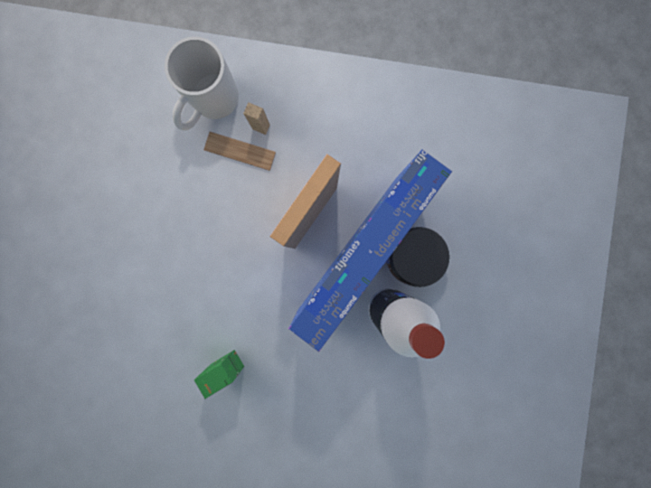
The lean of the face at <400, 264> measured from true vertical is 90°.
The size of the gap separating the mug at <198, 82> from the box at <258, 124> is 3.5 cm.
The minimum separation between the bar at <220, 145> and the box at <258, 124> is 2.1 cm.
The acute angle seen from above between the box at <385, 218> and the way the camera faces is 37°.
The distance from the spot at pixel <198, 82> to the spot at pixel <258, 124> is 13.0 cm.
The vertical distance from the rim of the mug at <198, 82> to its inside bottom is 7.9 cm.
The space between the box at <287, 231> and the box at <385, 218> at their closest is 5.7 cm.
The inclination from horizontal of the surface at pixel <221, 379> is 0°.
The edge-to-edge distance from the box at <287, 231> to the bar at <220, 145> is 8.0 cm.
